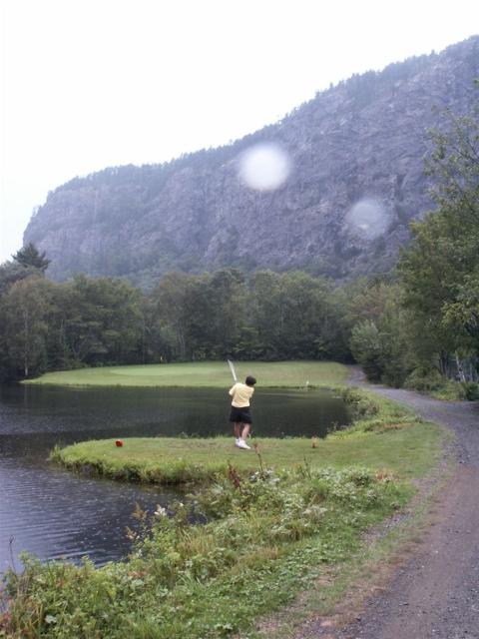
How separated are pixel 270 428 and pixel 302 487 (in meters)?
17.1

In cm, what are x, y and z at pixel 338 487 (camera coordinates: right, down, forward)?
(216, 366, 1120)

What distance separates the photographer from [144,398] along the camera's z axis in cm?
4722

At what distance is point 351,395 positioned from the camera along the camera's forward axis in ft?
156

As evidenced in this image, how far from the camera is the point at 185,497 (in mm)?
15211

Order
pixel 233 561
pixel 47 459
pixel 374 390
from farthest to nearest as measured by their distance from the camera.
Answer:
pixel 374 390 → pixel 47 459 → pixel 233 561

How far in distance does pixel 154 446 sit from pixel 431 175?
2091cm

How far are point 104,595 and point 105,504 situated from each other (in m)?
7.91

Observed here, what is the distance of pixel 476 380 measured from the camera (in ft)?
174

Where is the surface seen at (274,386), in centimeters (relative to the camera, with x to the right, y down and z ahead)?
(443, 842, 6431)

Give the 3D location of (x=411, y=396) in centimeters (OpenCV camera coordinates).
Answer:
(1396, 627, 4169)

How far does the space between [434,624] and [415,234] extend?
30919 mm

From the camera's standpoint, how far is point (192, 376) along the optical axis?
7294 centimetres

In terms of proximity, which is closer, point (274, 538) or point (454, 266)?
point (274, 538)

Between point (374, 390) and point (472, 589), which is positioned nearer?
point (472, 589)

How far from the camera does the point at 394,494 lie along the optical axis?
1118cm

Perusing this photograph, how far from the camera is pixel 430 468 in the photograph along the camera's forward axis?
47.0ft

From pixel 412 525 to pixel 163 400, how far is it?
37.5 m

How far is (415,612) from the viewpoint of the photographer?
604 centimetres

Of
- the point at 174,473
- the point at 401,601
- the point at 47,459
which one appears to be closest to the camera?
the point at 401,601

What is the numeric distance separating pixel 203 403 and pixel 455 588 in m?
37.1

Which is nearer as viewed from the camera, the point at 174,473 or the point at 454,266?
the point at 174,473

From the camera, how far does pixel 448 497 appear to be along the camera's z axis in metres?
11.2
